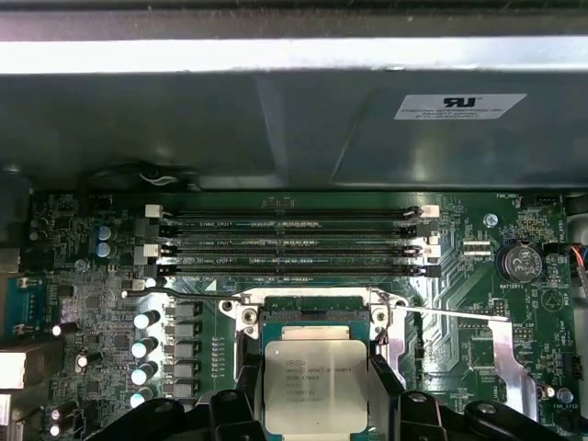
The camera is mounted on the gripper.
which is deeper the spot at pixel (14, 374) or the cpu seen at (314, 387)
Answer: spot at pixel (14, 374)
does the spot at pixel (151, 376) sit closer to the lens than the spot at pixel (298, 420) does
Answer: no
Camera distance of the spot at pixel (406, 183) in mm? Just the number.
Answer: 196
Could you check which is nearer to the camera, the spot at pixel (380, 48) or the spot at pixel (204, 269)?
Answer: spot at pixel (380, 48)
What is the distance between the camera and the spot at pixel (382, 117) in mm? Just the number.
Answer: 106
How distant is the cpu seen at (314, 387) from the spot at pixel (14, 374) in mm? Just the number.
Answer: 141
